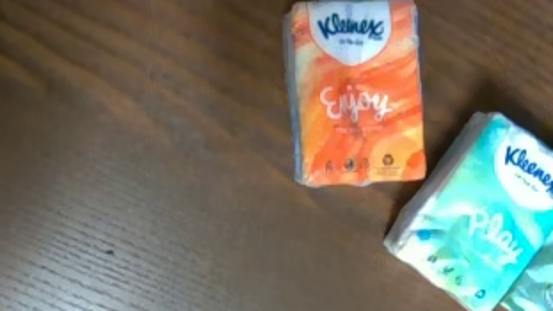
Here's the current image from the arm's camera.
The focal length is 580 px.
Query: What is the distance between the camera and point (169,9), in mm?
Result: 253 mm
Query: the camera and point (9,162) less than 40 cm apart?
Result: Yes
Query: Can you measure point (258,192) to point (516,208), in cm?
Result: 10.9 cm
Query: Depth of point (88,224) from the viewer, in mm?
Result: 253 mm
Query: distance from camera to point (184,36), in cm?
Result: 25.4 cm
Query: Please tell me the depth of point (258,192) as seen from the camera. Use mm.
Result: 260 mm
